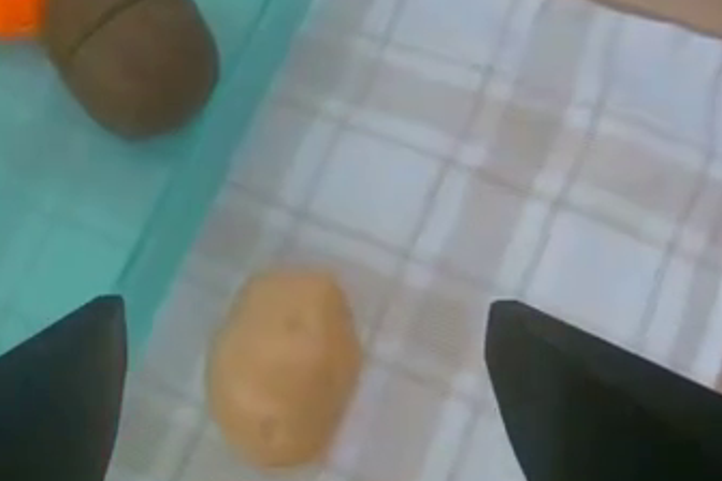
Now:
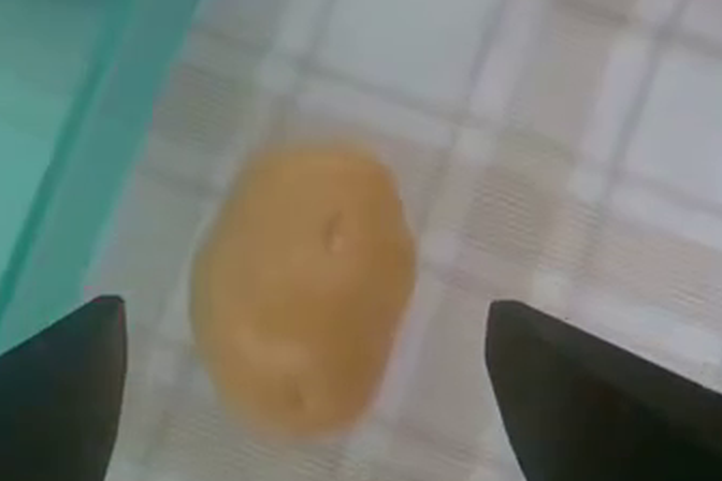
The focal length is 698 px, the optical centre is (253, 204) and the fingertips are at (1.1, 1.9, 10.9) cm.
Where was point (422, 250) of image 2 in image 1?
[373, 347]
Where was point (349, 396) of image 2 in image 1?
[307, 439]
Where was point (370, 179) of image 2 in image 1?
[328, 292]
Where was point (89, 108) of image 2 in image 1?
[153, 230]
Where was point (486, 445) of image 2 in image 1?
out of view
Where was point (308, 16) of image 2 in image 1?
[304, 179]
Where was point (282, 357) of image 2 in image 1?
[262, 407]
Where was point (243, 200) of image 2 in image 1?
[244, 300]
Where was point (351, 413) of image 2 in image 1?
[310, 454]
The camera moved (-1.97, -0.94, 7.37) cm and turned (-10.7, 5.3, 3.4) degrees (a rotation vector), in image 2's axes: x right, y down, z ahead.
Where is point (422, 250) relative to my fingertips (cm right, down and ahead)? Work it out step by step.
In image 1: (373, 347)
Lens distortion: small
With the camera's turn undone = (373, 347) rotated by (10.7, -5.3, -3.4) degrees = (310, 209)
Shift in x = 310 - 422 = -112 px
Pixels from centre = 310 - 253 = 57 px
Depth = (focal length * move right - pixels from centre * move ahead) / shift = (698 * (-1.97) - 57 * 7.37) / (-112) = (-1375.06 - 420.09) / (-112) = -1795.15 / (-112) = 16.0 cm
Right of the camera = (x - centre x) * depth / focal length = (422 - 253) * 16.0 / 698 = 3.9 cm
Down from the camera = (y - centre y) * depth / focal length = (250 - 204) * 16.0 / 698 = 1.1 cm
Offset = (right, down, depth) - fingertips = (3.9, 1.1, 16.0) - (1.1, 1.9, 10.9) = (2.8, -0.8, 5.1) cm
Would closing now pinch that exact spot? no
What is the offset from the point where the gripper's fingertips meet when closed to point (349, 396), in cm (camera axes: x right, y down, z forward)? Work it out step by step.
In image 1: (307, 439)
Lens distortion: small
With the camera's turn undone = (307, 439) rotated by (10.7, -5.3, -3.4) degrees = (251, 299)
Shift in x = 251 - 349 = -98 px
Pixels from centre = 251 - 253 = -2 px
Depth = (focal length * move right - pixels from centre * move ahead) / shift = (698 * (-1.97) - (-2) * 7.37) / (-98) = (-1375.06 - (-14.74)) / (-98) = -1360.32 / (-98) = 13.9 cm
Right of the camera = (x - centre x) * depth / focal length = (349 - 253) * 13.9 / 698 = 1.9 cm
Down from the camera = (y - centre y) * depth / focal length = (396 - 204) * 13.9 / 698 = 3.8 cm
Offset = (right, down, depth) - fingertips = (1.9, 3.8, 13.9) - (1.1, 1.9, 10.9) = (0.8, 1.9, 3.0) cm
Would closing now pinch that exact spot? no
